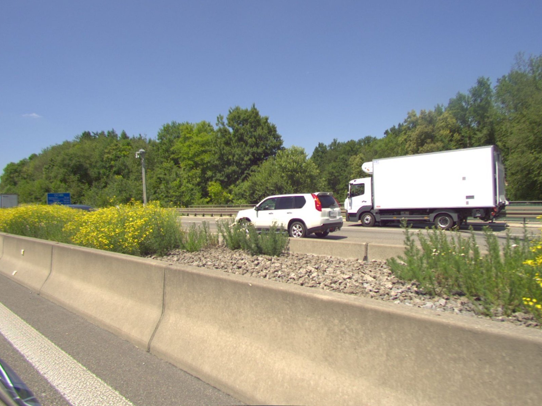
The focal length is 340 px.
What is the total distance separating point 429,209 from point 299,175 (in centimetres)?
1485

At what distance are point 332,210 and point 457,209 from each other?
22.9 feet

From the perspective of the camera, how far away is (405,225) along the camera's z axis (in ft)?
11.3

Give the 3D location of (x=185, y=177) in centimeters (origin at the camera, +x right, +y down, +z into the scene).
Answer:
(-1467, -434, 5793)

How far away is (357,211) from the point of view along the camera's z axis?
10591 mm

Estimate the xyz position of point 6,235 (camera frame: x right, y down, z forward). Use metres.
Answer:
(-6.36, 0.76, 8.11)

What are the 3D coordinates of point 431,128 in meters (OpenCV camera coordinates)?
(26.02, -11.76, 54.83)

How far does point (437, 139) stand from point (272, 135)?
105ft

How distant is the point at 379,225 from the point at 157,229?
7206mm

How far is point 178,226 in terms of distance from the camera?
232 inches

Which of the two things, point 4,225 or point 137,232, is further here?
point 4,225

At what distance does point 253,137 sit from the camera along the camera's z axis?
35.7m

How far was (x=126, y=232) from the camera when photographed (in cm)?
547

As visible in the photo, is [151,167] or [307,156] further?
[151,167]

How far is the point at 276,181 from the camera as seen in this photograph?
29.0 meters

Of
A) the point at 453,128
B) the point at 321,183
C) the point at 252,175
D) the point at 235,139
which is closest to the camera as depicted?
the point at 321,183

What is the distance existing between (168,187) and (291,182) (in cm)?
3404

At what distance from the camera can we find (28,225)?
8.51m

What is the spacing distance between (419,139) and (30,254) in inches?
2245

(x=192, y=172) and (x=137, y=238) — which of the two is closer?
(x=137, y=238)

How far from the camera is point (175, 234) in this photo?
5.82m

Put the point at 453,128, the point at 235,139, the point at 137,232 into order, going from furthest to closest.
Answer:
1. the point at 453,128
2. the point at 235,139
3. the point at 137,232

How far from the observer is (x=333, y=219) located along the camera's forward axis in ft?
36.3
